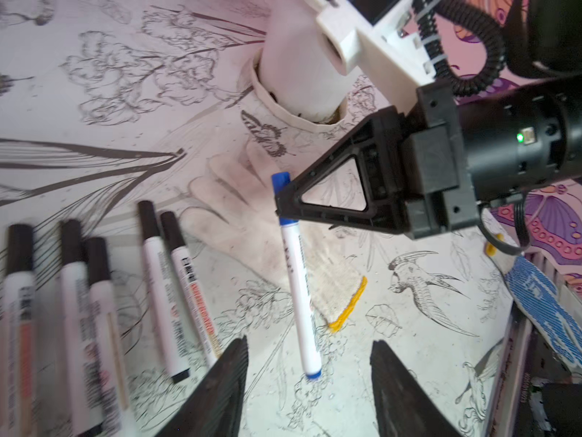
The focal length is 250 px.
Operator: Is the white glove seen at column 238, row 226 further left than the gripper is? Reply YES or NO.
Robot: YES
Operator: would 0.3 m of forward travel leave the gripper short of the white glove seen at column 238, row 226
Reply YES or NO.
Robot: NO
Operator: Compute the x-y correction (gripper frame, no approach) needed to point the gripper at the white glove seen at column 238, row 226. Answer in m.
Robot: 0.074 m to the left, 0.035 m down
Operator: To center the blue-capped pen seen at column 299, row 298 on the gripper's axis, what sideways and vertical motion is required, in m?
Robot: 0.007 m to the left, 0.027 m down
